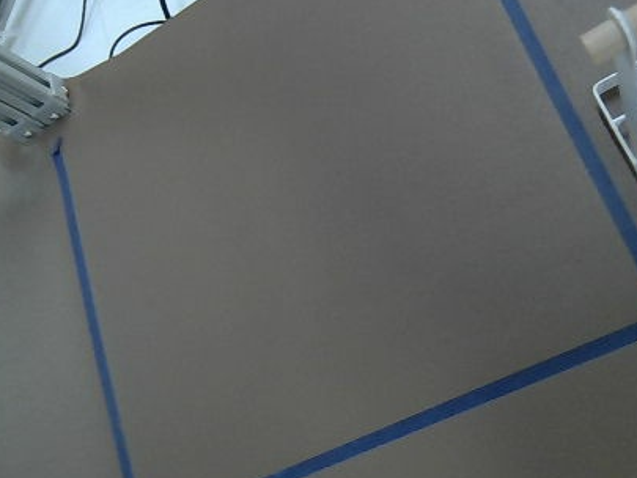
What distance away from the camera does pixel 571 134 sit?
467 mm

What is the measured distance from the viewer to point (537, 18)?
49.7cm

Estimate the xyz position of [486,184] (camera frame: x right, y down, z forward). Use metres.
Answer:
(0.113, -0.037, 0.490)

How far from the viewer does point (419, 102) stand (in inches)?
20.89

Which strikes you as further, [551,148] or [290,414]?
[290,414]

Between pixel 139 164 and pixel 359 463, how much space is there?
0.339m

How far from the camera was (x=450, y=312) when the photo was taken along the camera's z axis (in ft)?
1.585

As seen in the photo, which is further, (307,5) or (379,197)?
(307,5)

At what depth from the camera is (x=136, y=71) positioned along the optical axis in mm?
692

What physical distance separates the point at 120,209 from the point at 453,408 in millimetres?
360

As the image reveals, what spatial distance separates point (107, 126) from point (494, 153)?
1.231 ft

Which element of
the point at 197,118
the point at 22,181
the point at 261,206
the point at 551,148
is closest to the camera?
the point at 551,148

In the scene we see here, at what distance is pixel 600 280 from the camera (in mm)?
438

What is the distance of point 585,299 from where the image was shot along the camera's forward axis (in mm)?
440

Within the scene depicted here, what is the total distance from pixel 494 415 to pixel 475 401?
1.5 cm

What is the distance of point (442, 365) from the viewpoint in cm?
47.8

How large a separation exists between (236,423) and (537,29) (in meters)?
0.358

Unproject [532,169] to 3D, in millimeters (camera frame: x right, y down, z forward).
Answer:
(140, -46, 476)

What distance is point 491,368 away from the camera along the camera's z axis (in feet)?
1.510

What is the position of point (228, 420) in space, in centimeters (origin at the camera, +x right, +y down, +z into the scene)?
(-6.9, 14.0, 55.6)

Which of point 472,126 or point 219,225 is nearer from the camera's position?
point 472,126

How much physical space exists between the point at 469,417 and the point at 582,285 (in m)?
0.110

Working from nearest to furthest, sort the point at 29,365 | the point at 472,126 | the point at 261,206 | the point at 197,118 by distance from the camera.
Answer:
the point at 472,126
the point at 261,206
the point at 197,118
the point at 29,365
